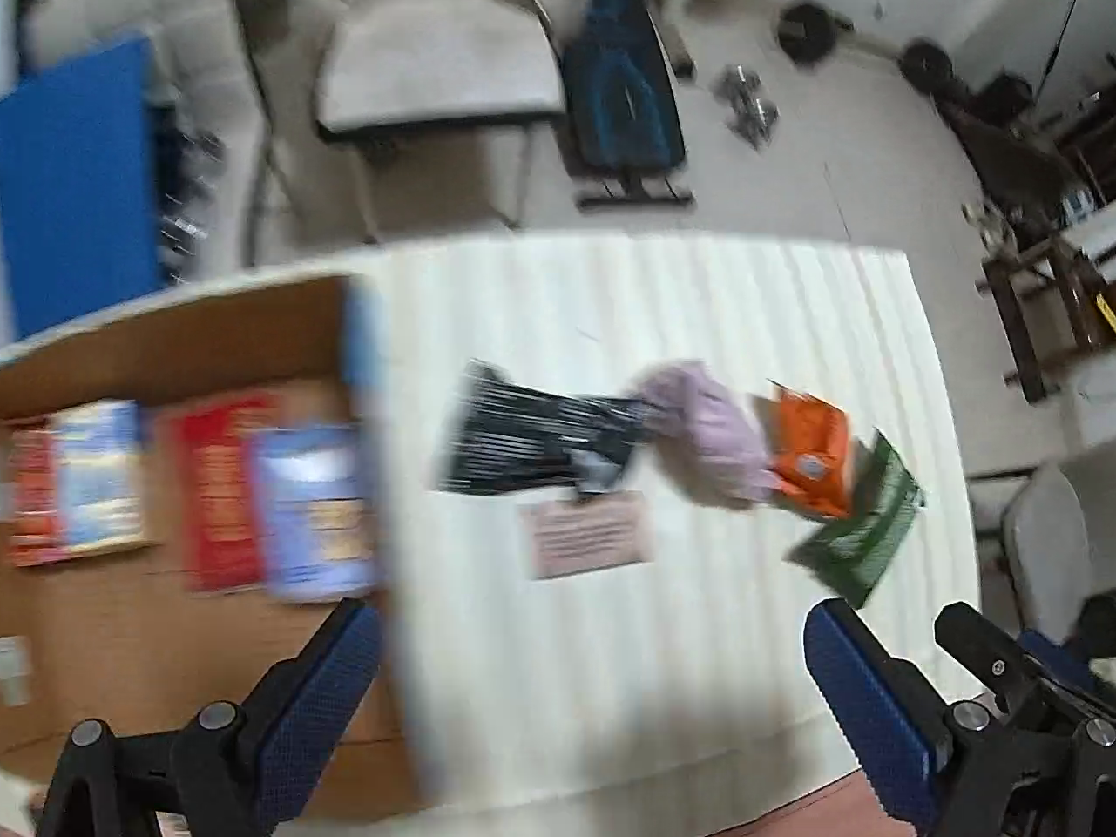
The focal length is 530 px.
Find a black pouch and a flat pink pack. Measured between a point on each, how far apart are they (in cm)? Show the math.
Black pouch: at (524, 439), depth ≈ 32.2 cm
Flat pink pack: at (586, 536), depth ≈ 33.4 cm
Gap across the image ≈ 7.1 cm
Depth gap = 33.4 - 32.2 = 1.2 cm
Total distance = √(gap across the image² + depth gap²) = √(7.1² + 1.2²) = 7.2 cm
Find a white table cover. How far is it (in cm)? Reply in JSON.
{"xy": [673, 309], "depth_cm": 37.9}
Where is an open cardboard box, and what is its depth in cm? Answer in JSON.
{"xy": [150, 342], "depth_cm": 21.0}
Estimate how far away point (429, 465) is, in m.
0.320
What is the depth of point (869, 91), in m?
1.662
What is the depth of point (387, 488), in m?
0.310
